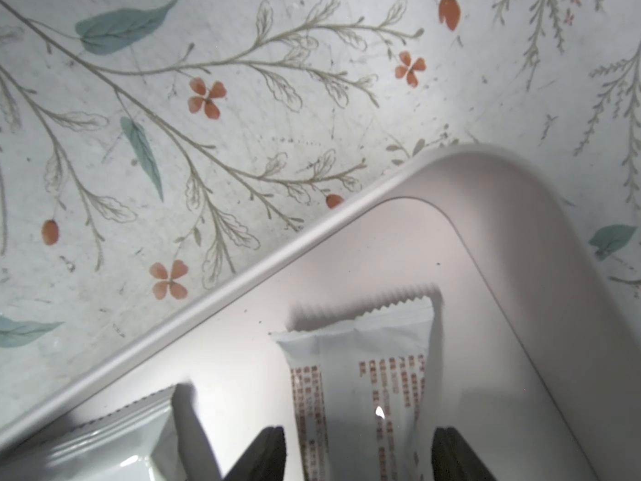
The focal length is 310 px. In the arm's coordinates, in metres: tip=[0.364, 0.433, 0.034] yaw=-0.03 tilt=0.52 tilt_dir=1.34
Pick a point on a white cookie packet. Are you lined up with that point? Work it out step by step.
White cookie packet: at (364, 378)
Where the gripper would land: (363, 436)
Gap right in the image ≈ 0.001 m
Gap up in the image ≈ 0.016 m
Image right, in the arm's axes = (cos(yaw), sin(yaw)) = (cos(-0.03), sin(-0.03)) = (1.000, -0.030)
Image up, in the arm's axes = (-sin(yaw), cos(yaw)) = (0.030, 1.000)
Move = gap right * image right + gap up * image up = 0.001 * (1.000, -0.030) + 0.016 * (0.030, 1.000) = (0.001, 0.016) m
New position = tip + move = (0.364, 0.433) + (0.001, 0.016) = (0.365, 0.449) m
Distance to move = sqrt(0.001^2 + 0.016^2) = 0.016 m
Lined up (within 0.02 m)? 0.016 < 0.02, so yes
